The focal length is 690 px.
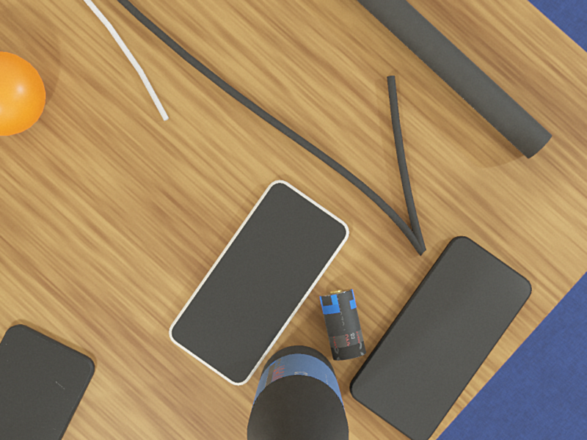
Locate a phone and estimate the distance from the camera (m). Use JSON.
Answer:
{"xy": [440, 339], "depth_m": 0.534}

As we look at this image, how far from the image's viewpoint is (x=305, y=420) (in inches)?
14.58

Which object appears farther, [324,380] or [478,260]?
[478,260]

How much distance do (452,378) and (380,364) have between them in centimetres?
5.6

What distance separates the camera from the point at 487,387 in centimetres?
119.6

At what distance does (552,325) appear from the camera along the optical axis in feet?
3.928

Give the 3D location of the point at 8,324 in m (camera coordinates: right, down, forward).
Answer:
(-0.225, 0.083, 0.546)

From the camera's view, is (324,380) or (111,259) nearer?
(324,380)

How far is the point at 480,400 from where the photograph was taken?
1.195m

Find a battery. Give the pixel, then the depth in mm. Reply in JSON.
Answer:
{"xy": [343, 324], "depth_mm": 518}

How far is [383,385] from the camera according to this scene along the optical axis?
53.4 centimetres

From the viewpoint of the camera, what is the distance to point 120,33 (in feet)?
1.805

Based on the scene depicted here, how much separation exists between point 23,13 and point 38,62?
0.136ft

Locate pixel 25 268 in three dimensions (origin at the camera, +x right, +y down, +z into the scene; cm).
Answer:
(-21.2, 3.8, 54.7)

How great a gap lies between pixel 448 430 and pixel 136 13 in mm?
924

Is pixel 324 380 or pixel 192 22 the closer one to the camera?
pixel 324 380

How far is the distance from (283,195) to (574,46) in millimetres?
259

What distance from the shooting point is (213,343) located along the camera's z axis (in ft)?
1.758

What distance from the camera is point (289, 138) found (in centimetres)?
54.7
